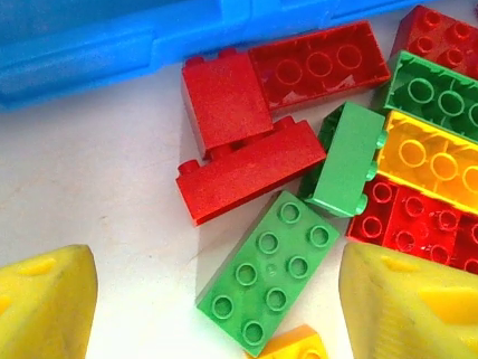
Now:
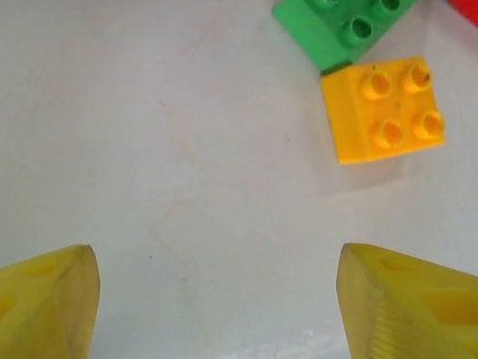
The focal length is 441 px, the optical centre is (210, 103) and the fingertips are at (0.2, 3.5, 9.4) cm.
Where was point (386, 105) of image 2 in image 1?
out of view
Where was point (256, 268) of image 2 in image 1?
out of view
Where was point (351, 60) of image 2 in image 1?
[252, 356]
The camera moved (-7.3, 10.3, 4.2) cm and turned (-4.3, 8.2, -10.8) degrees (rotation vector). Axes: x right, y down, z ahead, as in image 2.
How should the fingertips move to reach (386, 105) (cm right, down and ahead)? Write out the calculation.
Match in image 1: out of view, so can't triangulate
Estimated depth: about 14.3 cm
Right of the camera = (x - centre x) * depth / focal length = (386 - 210) * 14.3 / 441 = 5.7 cm
Down from the camera = (y - centre y) * depth / focal length = (105 - 103) * 14.3 / 441 = 0.1 cm
Offset = (right, down, depth) - fingertips = (5.7, 0.1, 14.3) - (0.2, 3.5, 9.4) = (5.5, -3.4, 4.9) cm
If I closed now, would that point be between the fingertips? no
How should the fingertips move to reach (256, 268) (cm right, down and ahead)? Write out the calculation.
Match in image 1: out of view, so can't triangulate
Estimated depth: about 14.2 cm
Right of the camera = (x - centre x) * depth / focal length = (256 - 210) * 14.2 / 441 = 1.5 cm
Down from the camera = (y - centre y) * depth / focal length = (268 - 103) * 14.2 / 441 = 5.3 cm
Offset = (right, down, depth) - fingertips = (1.5, 5.3, 14.2) - (0.2, 3.5, 9.4) = (1.3, 1.8, 4.8) cm
If I closed now, would that point be between the fingertips? no
